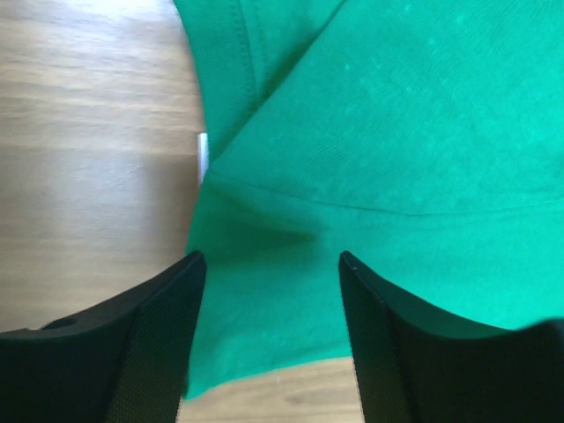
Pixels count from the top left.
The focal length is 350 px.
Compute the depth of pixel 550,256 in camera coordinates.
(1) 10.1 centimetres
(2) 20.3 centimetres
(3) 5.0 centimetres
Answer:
2
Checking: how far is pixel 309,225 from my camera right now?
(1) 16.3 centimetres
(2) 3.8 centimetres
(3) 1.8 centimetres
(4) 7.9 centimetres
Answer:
1
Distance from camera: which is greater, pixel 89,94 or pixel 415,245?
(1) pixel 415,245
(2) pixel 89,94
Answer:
1
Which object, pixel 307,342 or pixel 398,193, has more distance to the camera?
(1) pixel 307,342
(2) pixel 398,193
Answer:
1
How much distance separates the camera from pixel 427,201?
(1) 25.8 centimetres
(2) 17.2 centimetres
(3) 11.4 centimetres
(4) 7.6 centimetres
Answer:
2
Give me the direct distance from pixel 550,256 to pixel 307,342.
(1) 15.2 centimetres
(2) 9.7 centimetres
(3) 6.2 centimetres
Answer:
1
